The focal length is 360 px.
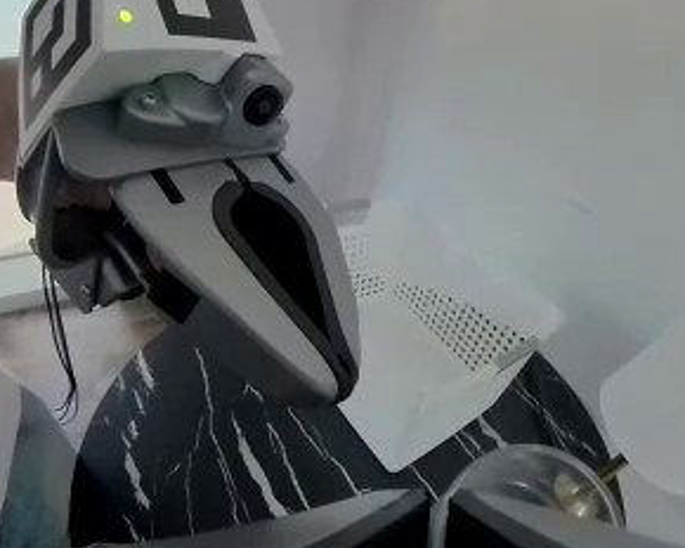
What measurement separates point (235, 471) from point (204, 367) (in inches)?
7.19

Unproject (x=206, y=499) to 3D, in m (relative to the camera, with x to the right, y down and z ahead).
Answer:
(-0.180, 0.264, 0.395)

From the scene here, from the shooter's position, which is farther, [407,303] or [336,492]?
[407,303]

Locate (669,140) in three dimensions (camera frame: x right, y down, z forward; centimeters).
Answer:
(45.5, -21.8, 37.0)

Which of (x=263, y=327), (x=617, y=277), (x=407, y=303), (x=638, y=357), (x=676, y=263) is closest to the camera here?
(x=263, y=327)

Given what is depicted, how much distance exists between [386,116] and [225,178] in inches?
45.75

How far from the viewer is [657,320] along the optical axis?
0.400 metres

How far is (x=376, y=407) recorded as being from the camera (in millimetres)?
396

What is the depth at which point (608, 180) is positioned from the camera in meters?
0.476

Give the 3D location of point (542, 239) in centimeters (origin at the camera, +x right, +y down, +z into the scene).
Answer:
(37.9, -7.6, 61.9)

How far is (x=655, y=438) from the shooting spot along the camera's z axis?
8.34 inches

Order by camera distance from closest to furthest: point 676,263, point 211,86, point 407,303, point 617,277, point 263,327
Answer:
point 263,327 < point 211,86 < point 676,263 < point 617,277 < point 407,303

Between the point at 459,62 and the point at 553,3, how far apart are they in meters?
0.297

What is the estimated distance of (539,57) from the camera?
0.581 metres

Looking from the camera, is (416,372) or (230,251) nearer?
(230,251)

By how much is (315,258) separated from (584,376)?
24.20 inches

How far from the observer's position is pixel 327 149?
1.674 m

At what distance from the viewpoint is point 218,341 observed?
4.65 inches

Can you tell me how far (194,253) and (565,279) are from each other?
642mm

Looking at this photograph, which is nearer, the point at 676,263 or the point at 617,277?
the point at 676,263

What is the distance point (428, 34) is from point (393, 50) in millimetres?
210

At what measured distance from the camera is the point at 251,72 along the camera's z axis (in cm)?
13.5

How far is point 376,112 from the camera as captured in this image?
49.02 inches
